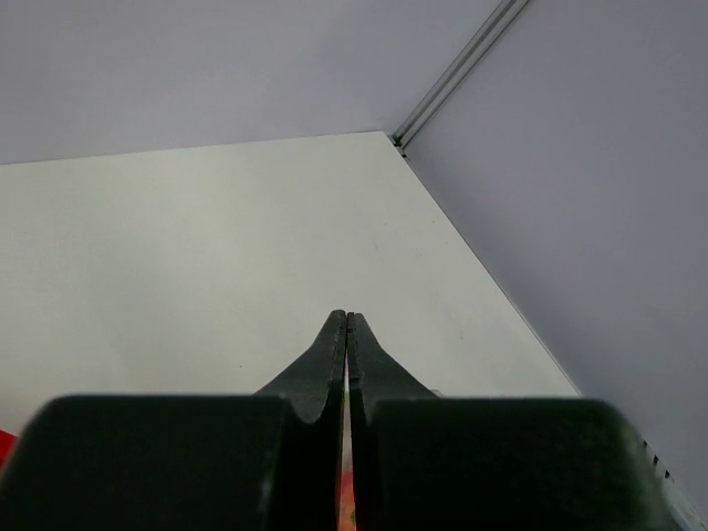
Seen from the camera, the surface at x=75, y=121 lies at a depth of forty-three centimetres.
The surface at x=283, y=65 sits fifty-four centimetres from the camera.
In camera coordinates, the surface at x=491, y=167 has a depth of eighty-one centimetres.
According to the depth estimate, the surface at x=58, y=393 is thirty-five centimetres from the camera.
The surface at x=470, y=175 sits eighty-five centimetres from the camera.
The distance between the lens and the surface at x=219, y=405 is three centimetres.
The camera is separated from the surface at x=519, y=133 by seventy-six centimetres.
